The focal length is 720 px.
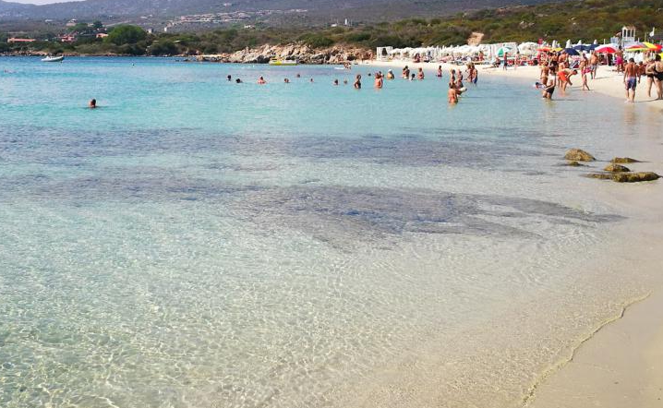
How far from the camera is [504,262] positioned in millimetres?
9487

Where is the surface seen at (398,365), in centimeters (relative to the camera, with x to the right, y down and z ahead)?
(57, 141, 646)

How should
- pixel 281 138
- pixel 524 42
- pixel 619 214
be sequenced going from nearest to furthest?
pixel 619 214 → pixel 281 138 → pixel 524 42

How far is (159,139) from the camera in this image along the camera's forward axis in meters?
22.4

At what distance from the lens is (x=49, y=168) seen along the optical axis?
1646 centimetres

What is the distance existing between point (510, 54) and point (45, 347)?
7189cm

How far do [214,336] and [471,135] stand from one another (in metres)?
18.1

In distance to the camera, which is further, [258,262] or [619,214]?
[619,214]

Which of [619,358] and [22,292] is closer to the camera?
[619,358]

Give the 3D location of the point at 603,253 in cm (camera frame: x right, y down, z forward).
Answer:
(348, 63, 990)

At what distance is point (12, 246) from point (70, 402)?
4.85 m

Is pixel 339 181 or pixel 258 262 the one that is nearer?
pixel 258 262

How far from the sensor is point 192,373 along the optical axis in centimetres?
615

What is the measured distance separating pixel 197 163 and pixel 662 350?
12661 millimetres

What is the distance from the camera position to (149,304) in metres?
7.70

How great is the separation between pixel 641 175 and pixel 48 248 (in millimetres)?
11318

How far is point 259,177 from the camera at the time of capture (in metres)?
15.8

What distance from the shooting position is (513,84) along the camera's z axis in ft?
173

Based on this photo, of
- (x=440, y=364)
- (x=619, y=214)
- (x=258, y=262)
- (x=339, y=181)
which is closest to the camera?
(x=440, y=364)

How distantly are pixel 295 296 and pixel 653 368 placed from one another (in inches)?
139

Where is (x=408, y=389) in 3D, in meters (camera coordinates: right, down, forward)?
(0.61, 1.50, 6.01)

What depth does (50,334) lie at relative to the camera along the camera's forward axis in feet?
22.3

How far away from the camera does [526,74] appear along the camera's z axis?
63311 mm
